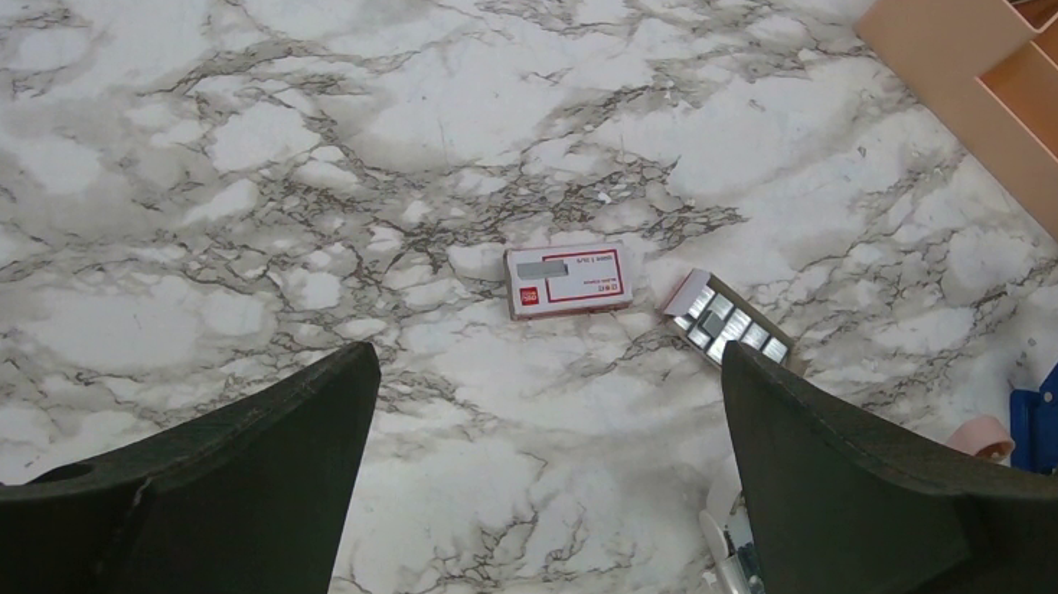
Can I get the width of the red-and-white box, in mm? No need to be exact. 38 mm
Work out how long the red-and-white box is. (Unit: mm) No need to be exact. 67 mm
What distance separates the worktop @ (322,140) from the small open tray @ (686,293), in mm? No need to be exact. 230 mm
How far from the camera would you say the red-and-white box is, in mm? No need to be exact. 347 mm
